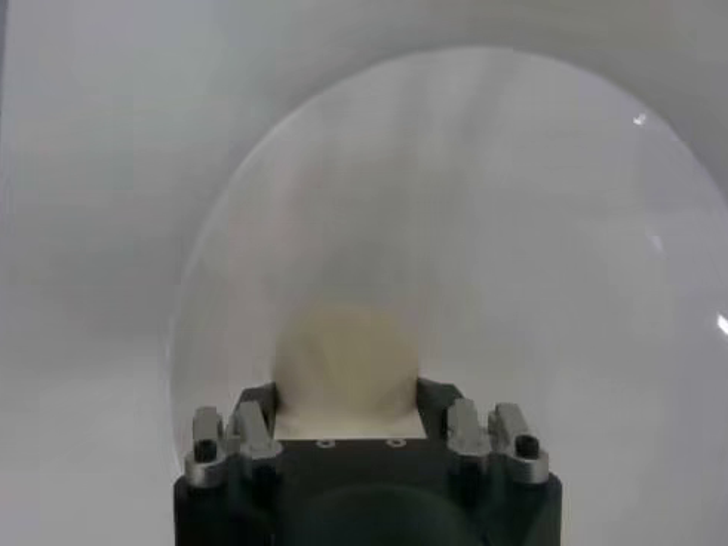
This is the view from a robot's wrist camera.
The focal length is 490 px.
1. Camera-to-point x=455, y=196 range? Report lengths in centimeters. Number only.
26.1
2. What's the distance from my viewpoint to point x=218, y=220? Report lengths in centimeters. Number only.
21.6
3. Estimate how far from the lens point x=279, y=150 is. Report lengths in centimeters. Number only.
22.0
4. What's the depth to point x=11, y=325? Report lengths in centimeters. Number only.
21.9
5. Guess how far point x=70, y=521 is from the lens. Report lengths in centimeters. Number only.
22.9
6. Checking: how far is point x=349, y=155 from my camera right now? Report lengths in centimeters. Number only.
23.8
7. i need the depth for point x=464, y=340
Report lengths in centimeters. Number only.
26.9
